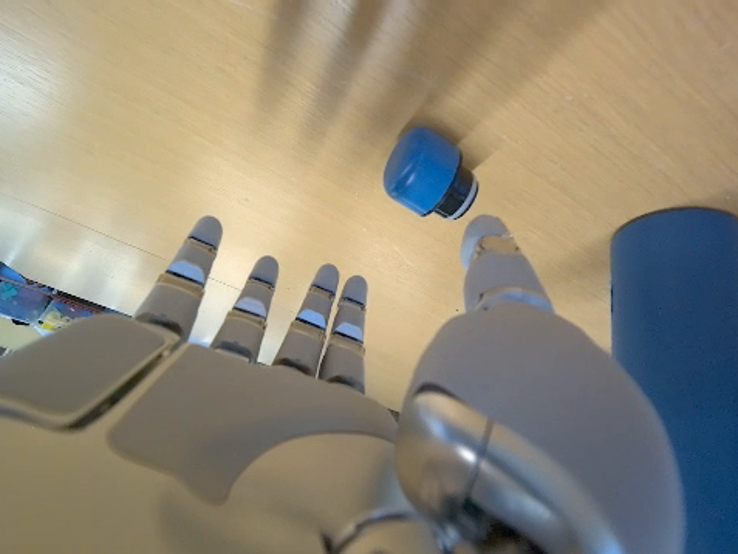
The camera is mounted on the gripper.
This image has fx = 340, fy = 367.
Q: What's the grasp width for the rounded blue bottle cap?
A: 6.0 centimetres
Q: What's the z-distance of the rounded blue bottle cap from the camera?
A: 21.1 centimetres
